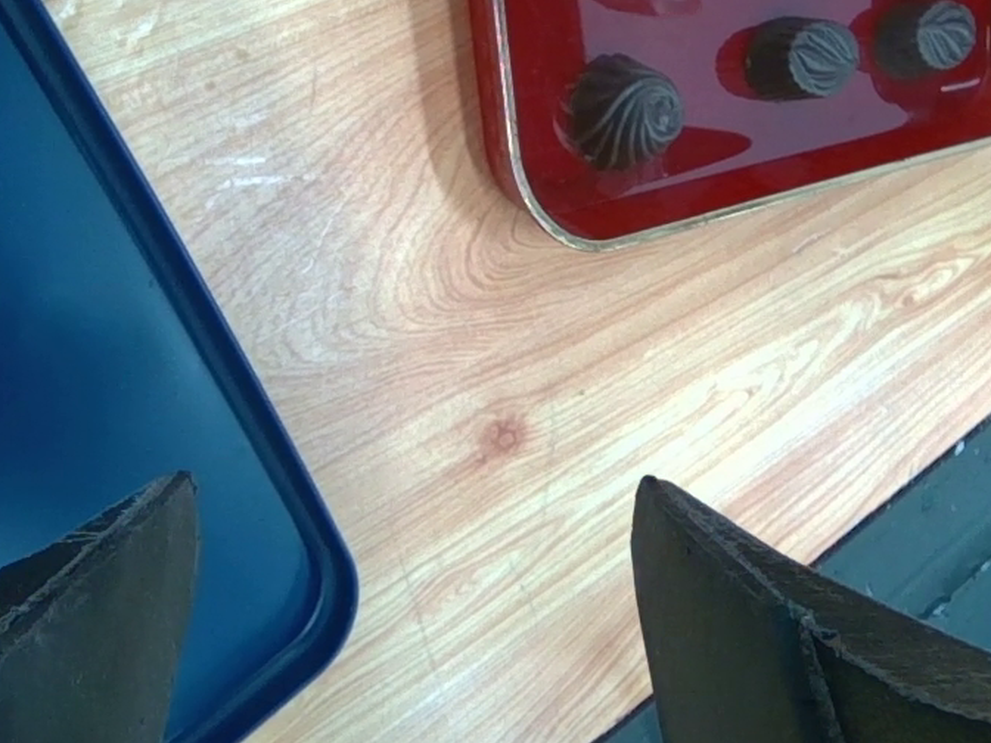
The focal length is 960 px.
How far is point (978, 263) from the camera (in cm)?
37.2
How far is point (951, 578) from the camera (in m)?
0.404
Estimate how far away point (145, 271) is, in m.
0.201
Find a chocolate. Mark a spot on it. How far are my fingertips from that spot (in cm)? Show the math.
Where the fingertips would meet: pixel (414, 509), depth ≈ 14.9 cm
Chocolate: pixel (626, 114), depth ≈ 24.4 cm
Ahead = object depth - fingertip depth = 24.4 - 14.9 = 9.5 cm
Right of the fingertips ≈ 5.4 cm
Down from the fingertips ≈ -8.9 cm
Distance = √(ahead² + right² + down²) = √(9.5² + 5.4² + (-8.9)²) = 14.1 cm
